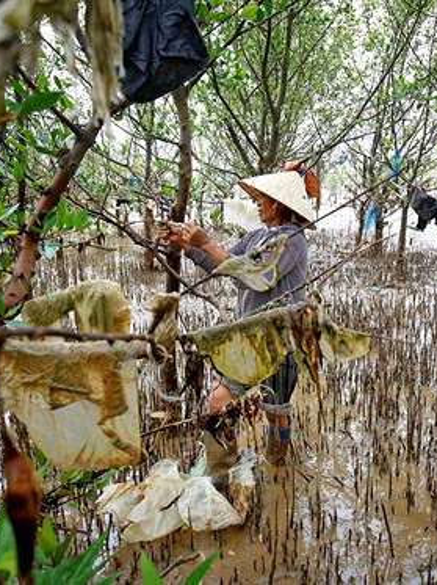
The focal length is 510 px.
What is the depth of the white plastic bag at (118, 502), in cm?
222.0
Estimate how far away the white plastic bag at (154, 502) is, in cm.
217.4
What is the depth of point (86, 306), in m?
1.177
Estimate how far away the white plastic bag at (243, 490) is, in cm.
243.8
